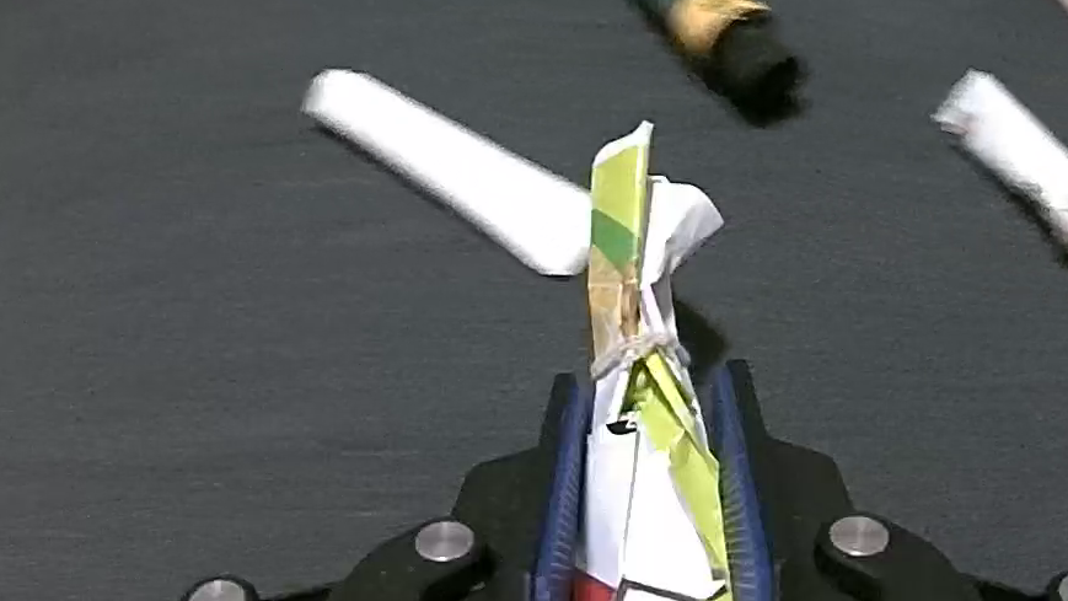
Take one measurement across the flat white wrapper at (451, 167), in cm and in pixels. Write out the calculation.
Physical span ≈ 2.0 cm
Endpoints: (431, 198), (475, 133)
Span in the image = √((475 - 431)² + (198 - 133)²) = 78 px
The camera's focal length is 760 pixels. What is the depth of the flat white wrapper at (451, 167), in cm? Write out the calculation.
Distance from the camera = focal length × physical span / span in the image = 760 × 2.0 / 78 = 19.5 cm
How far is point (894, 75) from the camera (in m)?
0.203
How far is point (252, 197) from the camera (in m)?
0.180
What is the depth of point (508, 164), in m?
0.180
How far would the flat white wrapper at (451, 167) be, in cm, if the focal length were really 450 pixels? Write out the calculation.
Distance from the camera = focal length × physical span / span in the image = 450 × 2.0 / 78 = 11.5 cm
